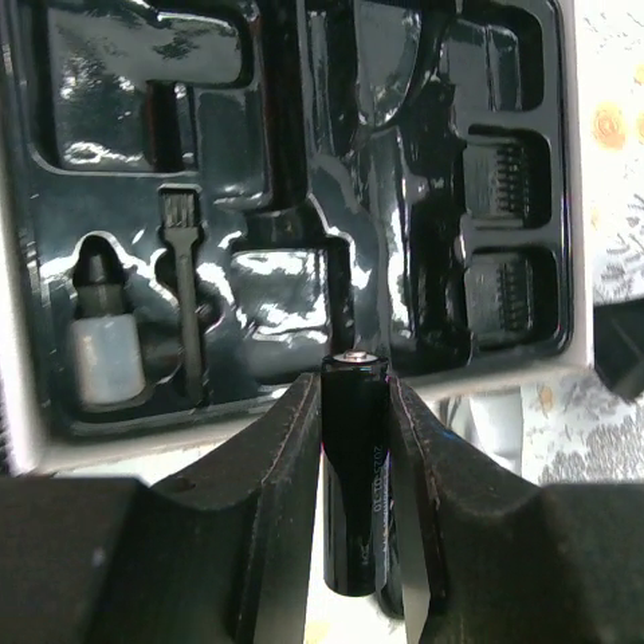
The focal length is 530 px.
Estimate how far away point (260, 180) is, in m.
0.217
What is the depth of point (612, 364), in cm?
28.2
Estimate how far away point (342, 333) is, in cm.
23.4
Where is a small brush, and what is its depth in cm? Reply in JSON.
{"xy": [180, 222], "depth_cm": 20.0}
